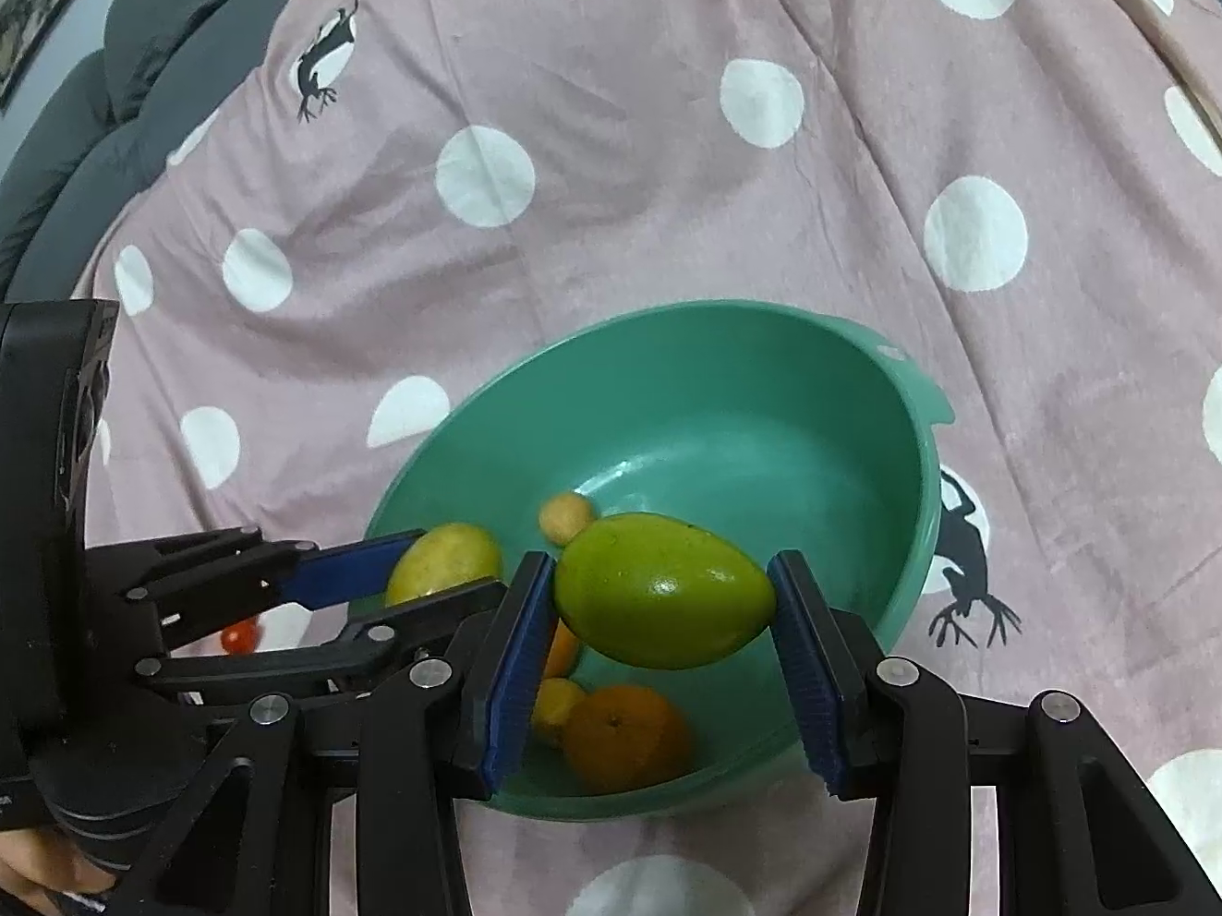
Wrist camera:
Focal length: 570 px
Applying a synthetic depth-of-field filter focused right near the lens, which would lose less detail, the green fruit at (650,591) or the yellow-green fruit at (455,553)? the green fruit
After turning this image a quarter turn clockwise, is the green fruit at (650,591) below or above the yellow-green fruit at (455,553)? below
Would a gripper moving from the green fruit at (650,591) to the yellow-green fruit at (455,553) need to go rightward in the frame? no
Suppose the green fruit at (650,591) and the yellow-green fruit at (455,553) traded spots. Would the green fruit at (650,591) then be farther from the camera than the yellow-green fruit at (455,553)? yes
